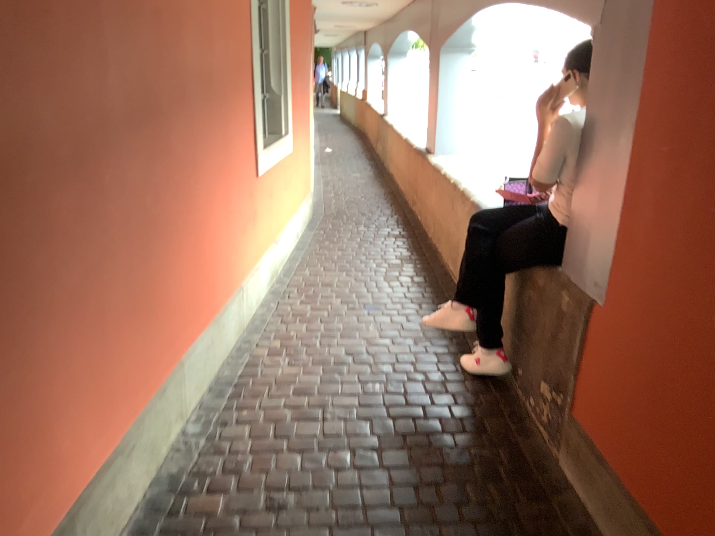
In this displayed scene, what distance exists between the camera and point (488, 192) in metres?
4.18

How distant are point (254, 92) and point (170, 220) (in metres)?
1.44

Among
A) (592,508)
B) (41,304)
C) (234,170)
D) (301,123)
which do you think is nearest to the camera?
(41,304)

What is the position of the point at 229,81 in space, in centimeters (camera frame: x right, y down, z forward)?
(-57, -87, 275)

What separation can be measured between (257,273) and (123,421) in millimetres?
1664

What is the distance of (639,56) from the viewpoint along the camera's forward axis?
65.1 inches

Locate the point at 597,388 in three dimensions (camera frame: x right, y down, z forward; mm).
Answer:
(780, 380, 1874)

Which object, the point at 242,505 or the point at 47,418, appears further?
the point at 242,505

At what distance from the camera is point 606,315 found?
72.4 inches

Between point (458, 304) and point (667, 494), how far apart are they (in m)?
1.12

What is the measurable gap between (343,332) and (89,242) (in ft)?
5.90

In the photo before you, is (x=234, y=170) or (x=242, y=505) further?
(x=234, y=170)

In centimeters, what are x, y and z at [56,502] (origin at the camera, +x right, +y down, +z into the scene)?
(-72, 57, 144)

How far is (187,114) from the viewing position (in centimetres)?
223

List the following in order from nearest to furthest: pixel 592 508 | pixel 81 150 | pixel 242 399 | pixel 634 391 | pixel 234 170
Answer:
pixel 81 150, pixel 634 391, pixel 592 508, pixel 242 399, pixel 234 170

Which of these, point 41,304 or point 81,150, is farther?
point 81,150

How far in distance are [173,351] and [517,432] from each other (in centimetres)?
136

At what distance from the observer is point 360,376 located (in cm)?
273

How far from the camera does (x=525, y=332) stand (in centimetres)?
250

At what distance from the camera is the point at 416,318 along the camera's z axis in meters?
3.36

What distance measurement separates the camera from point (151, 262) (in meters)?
1.97

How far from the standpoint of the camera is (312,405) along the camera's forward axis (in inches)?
98.5

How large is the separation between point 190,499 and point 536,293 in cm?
150
